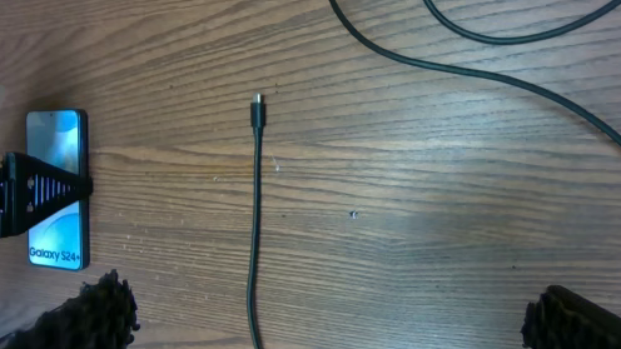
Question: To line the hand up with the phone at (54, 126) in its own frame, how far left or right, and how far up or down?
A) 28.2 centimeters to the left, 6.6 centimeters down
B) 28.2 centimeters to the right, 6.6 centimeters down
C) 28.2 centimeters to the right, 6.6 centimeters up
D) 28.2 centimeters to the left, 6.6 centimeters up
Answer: A) 28.2 centimeters to the left, 6.6 centimeters down

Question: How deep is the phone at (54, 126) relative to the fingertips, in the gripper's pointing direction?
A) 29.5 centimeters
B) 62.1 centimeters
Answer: A) 29.5 centimeters

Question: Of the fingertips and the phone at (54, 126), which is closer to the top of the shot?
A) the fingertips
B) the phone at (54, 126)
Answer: B) the phone at (54, 126)

